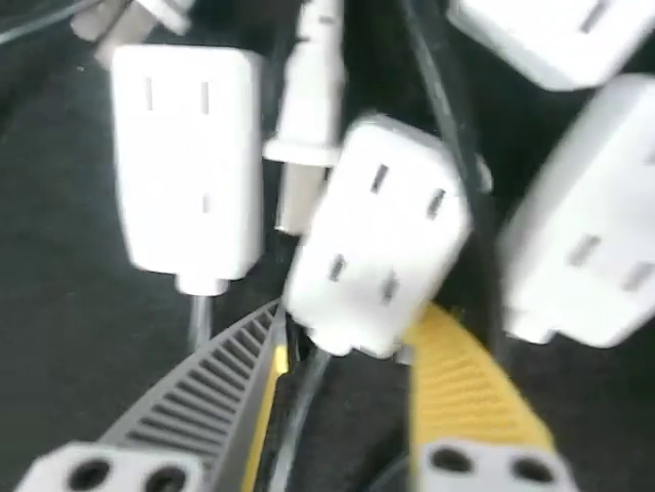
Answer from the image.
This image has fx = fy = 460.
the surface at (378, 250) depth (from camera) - 10 centimetres
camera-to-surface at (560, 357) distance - 12 centimetres
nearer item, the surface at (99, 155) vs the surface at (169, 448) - the surface at (169, 448)
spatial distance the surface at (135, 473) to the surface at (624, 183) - 9 centimetres
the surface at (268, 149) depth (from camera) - 10 centimetres
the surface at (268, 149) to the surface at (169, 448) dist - 6 centimetres
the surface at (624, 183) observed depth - 8 centimetres
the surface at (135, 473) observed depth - 7 centimetres
